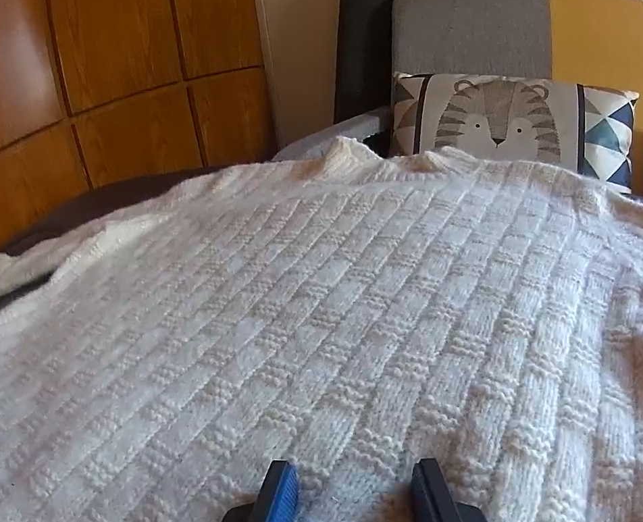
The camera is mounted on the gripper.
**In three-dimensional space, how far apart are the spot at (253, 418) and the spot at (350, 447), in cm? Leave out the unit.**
4.0

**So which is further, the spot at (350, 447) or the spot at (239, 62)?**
spot at (239, 62)

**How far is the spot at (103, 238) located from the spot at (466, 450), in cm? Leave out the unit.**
34.5

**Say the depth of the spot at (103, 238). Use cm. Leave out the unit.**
34.3

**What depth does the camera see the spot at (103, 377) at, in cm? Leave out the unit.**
18.1

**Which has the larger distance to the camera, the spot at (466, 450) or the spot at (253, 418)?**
spot at (253, 418)

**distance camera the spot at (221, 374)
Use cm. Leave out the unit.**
17.2

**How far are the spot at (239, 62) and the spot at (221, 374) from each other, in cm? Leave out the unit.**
129.3

